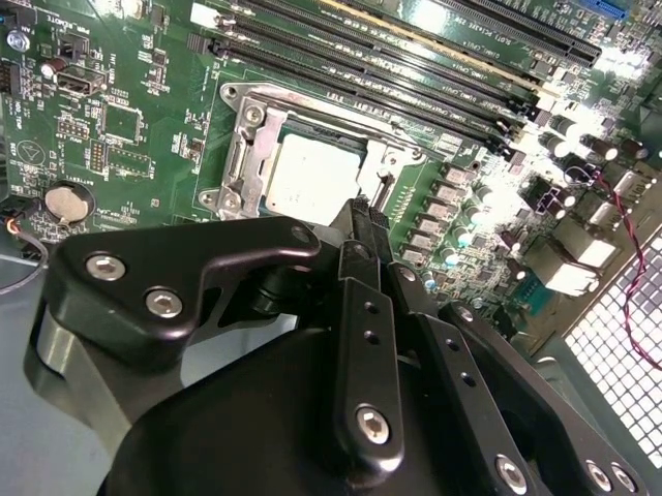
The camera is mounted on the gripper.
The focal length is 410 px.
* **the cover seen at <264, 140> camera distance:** 19 centimeters
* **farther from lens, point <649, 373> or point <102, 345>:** Point <649, 373>
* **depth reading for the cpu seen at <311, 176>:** 20 centimeters
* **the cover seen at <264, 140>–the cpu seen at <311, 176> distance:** 3 centimeters
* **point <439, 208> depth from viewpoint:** 22 centimeters
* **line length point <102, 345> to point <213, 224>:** 4 centimeters
